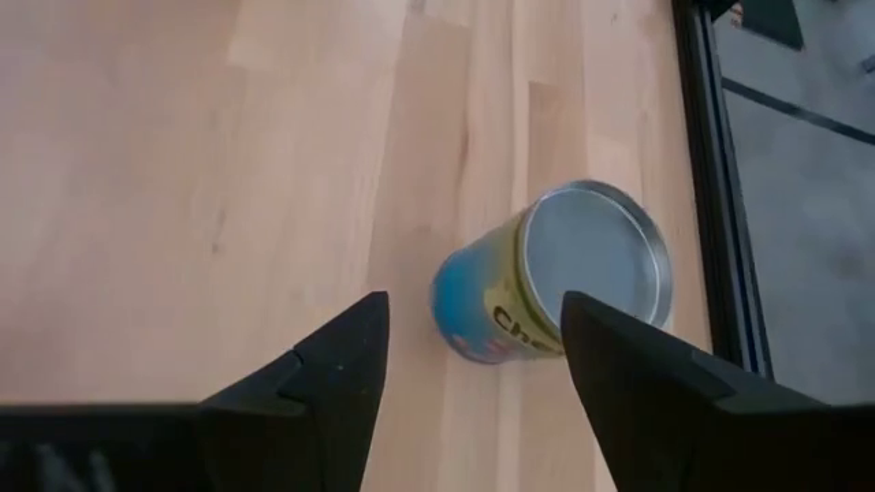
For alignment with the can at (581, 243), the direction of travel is right.
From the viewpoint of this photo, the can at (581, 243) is 17 cm away.
